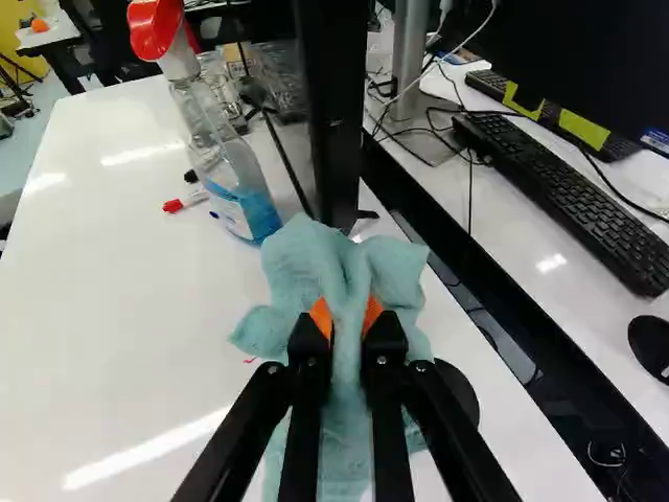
The surface at (427, 164) lies at a distance from the keyboard at (569, 198) of about 23.2 centimeters.
The range from the camera to the red marker at (184, 202) is 42.1 centimeters.
Behind the black upright post at (329, 115), at a greater camera distance, sits the keyboard at (569, 198), by 21.2 centimeters.
The distance from the camera to the spray bottle at (231, 178) is 28.3 centimeters.
Between the bunched green towel at (345, 272) and the surface at (427, 164), the one that comes first in depth is the bunched green towel at (345, 272).
Depth-wise, of the surface at (491, 115) and the surface at (135, 297), the nearer is the surface at (135, 297).
